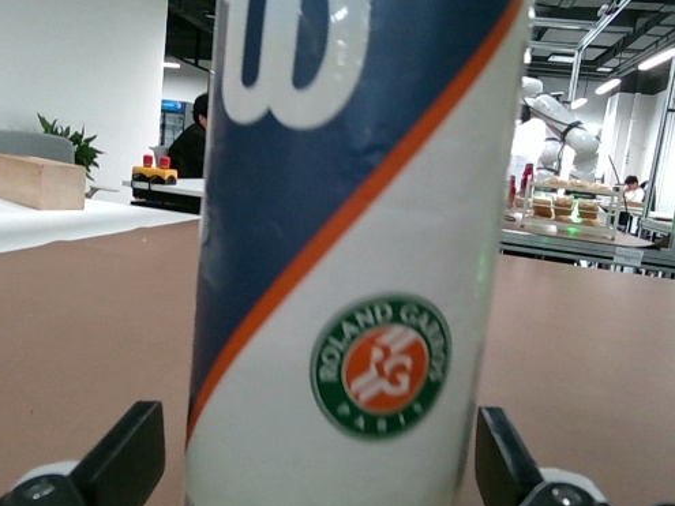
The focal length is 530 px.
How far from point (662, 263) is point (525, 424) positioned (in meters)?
1.50

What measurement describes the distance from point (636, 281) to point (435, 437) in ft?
3.26

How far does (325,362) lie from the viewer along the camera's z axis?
0.10m

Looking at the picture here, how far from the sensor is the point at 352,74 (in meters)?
0.09

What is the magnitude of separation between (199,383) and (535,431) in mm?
286

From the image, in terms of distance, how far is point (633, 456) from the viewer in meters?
0.32

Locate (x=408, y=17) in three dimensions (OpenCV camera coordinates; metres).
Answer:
(0.012, -0.039, 0.085)

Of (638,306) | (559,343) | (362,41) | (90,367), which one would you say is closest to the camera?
(362,41)

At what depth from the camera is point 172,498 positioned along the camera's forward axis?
239 millimetres

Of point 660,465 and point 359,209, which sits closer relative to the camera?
point 359,209

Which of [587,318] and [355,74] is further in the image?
[587,318]

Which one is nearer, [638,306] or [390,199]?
[390,199]

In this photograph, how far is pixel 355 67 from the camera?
3.45 inches

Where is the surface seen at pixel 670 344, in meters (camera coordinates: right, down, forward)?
(0.364, 0.100, 0.567)

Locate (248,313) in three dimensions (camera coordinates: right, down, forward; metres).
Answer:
(-0.017, 0.011, 0.102)

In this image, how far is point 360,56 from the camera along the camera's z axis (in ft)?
0.28

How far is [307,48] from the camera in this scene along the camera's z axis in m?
0.09

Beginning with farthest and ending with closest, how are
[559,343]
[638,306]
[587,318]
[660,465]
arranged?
1. [638,306]
2. [587,318]
3. [559,343]
4. [660,465]

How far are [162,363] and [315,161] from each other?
0.33 metres

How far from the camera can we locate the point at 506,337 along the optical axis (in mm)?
531

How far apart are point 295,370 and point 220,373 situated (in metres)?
0.02

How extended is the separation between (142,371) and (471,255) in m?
0.32

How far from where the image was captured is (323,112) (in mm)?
90
